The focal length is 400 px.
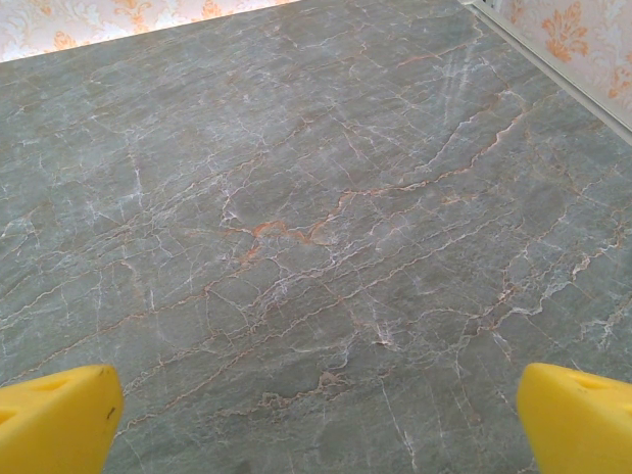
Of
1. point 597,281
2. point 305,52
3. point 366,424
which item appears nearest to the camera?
point 366,424

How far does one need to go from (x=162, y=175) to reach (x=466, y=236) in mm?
173

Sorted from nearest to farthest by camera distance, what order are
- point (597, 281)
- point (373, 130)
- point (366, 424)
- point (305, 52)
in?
point (366, 424), point (597, 281), point (373, 130), point (305, 52)

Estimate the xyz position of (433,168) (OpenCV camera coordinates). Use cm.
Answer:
(6.5, -3.8, 22.0)

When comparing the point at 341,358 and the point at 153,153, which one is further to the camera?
the point at 153,153

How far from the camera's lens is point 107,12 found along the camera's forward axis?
365 millimetres

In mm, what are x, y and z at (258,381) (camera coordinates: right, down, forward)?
(-22, 57, 157)

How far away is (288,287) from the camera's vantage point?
18.2 cm

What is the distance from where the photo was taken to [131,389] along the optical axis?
0.523 ft

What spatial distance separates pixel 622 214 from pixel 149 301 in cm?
22.8

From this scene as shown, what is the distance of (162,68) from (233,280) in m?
0.216

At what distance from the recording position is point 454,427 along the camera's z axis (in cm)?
14.1

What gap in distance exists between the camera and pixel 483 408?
0.471ft

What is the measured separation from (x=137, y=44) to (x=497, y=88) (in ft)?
0.973

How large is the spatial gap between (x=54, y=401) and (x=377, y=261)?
0.138m

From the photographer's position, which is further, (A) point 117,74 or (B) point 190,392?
(A) point 117,74

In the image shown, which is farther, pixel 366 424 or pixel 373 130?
pixel 373 130

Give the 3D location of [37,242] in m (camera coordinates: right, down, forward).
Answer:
(-0.149, 0.003, 0.212)

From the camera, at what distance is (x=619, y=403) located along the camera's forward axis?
0.235 feet

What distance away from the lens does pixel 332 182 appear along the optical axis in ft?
0.721

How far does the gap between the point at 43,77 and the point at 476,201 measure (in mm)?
346

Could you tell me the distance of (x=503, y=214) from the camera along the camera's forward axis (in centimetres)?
19.6

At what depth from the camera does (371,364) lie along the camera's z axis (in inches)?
6.19
